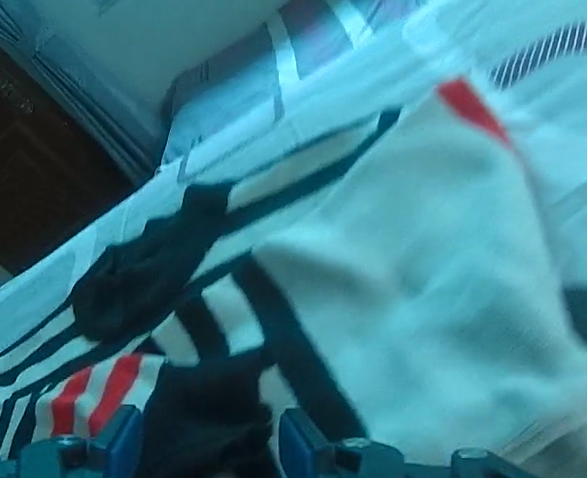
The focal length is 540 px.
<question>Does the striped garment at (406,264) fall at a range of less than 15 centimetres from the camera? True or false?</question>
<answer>False</answer>
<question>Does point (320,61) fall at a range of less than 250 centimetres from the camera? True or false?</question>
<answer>True</answer>
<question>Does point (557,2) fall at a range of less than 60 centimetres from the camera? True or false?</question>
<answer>True</answer>
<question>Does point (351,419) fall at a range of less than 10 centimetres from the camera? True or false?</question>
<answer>False</answer>
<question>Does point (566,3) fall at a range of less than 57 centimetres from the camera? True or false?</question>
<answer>True</answer>
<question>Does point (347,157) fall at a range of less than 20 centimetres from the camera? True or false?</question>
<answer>False</answer>
